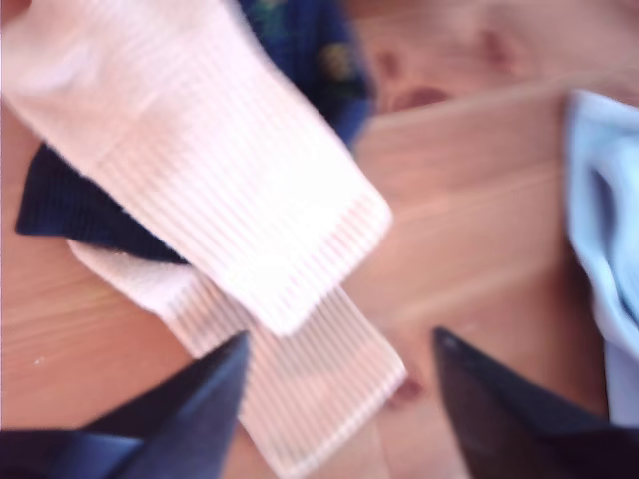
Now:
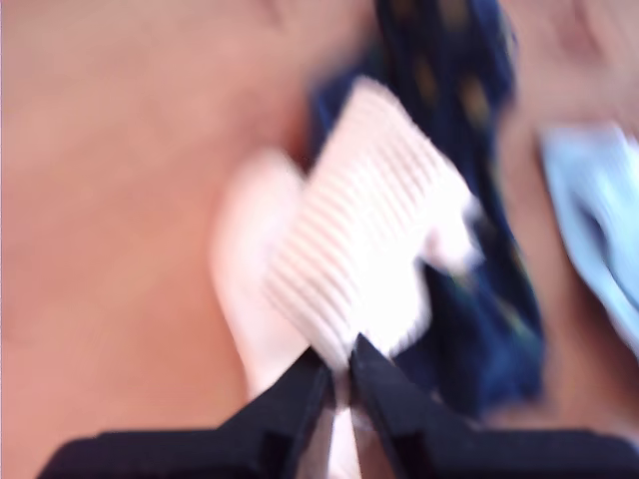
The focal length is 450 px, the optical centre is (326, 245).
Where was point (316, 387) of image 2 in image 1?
on the gripper
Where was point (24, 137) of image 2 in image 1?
out of view
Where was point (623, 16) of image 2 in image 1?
out of view
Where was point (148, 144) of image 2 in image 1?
out of view
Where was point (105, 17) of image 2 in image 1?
out of view
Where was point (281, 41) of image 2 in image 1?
out of view
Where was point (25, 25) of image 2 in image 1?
out of view
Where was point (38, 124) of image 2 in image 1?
out of view
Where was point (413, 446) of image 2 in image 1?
on the gripper
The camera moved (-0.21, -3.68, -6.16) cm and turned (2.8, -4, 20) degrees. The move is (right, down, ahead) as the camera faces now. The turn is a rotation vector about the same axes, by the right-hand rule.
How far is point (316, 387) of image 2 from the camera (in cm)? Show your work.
Match in image 1: it moves with the camera, so can't triangulate
Depth ≈ 9.6 cm
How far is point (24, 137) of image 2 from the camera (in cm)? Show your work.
Match in image 1: out of view, so can't triangulate
Depth ≈ 21.8 cm
